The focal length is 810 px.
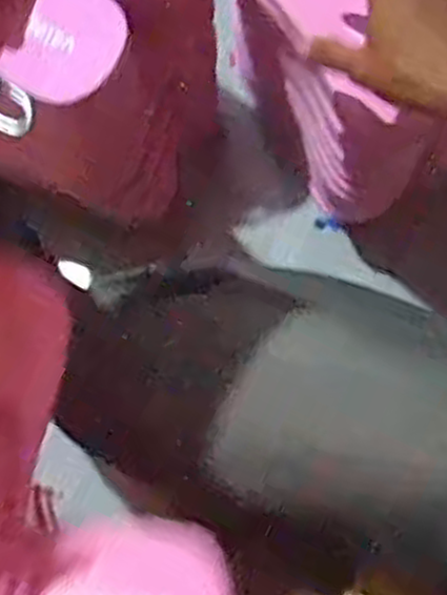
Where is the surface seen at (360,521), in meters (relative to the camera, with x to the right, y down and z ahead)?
(0.078, 0.128, 0.465)

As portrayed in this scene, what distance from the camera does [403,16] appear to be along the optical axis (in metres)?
0.451

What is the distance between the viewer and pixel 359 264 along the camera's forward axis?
0.749m

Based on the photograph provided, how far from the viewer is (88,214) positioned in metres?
0.703

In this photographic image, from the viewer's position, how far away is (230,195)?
739mm

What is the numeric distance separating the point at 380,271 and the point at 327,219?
0.224 ft

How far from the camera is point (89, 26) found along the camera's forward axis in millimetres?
483

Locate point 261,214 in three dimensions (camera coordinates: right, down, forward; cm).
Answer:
(3.5, -7.6, 74.6)

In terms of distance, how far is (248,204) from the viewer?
2.436 ft

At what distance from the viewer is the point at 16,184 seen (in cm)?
68.2

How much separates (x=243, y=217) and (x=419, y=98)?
0.318 m

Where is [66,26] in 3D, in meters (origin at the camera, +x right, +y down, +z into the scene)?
(-0.092, -0.160, 0.481)

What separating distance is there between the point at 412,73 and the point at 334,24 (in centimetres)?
12.7

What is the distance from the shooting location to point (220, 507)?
0.465 m

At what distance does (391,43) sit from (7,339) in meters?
0.259

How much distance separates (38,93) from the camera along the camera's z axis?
48.0 centimetres
